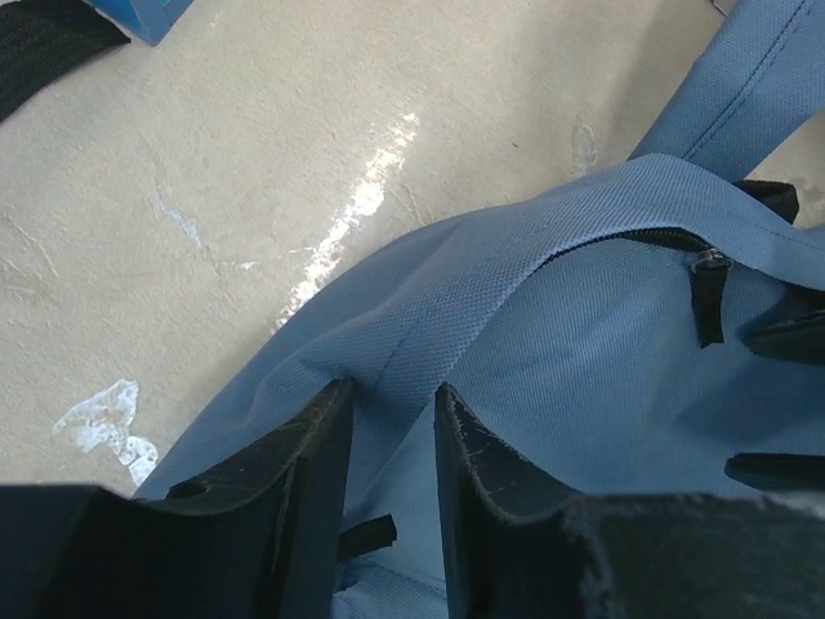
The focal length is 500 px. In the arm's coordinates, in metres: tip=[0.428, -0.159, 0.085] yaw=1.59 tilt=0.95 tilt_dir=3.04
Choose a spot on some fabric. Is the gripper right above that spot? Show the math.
Fabric: pixel (560, 328)
Going straight down, the gripper lands at: (393, 396)
Error right in the image ≈ 0.066 m
Error up in the image ≈ 0.023 m
Image right, in the arm's axes = (cos(yaw), sin(yaw)) = (cos(1.59), sin(1.59)) = (-0.019, 1.000)
Image up, in the arm's axes = (-sin(yaw), cos(yaw)) = (-1.000, -0.019)
Move = error right × image right + error up × image up = 0.066 × (-0.019, 1.000) + 0.023 × (-1.000, -0.019) = (-0.024, 0.066) m
New position = tip + move = (0.428, -0.159) + (-0.024, 0.066) = (0.404, -0.093) m
Length of the move = √((-0.024)² + 0.066²) = 0.070 m
Lined up (within 0.02 m)? 0.070 ≥ 0.02, so no
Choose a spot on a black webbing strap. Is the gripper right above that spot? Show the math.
Black webbing strap: pixel (49, 38)
Going straight down, the gripper lands at: (393, 396)
Error right in the image ≈ -0.126 m
Error up in the image ≈ 0.131 m
Image right, in the arm's axes = (cos(yaw), sin(yaw)) = (cos(1.59), sin(1.59)) = (-0.019, 1.000)
Image up, in the arm's axes = (-sin(yaw), cos(yaw)) = (-1.000, -0.019)
Move = error right × image right + error up × image up = -0.126 × (-0.019, 1.000) + 0.131 × (-1.000, -0.019) = (-0.129, -0.128) m
New position = tip + move = (0.428, -0.159) + (-0.129, -0.128) = (0.299, -0.287) m
Length of the move = √((-0.129)² + (-0.128)²) = 0.182 m
Lined up (within 0.02 m)? 0.182 ≥ 0.02, so no
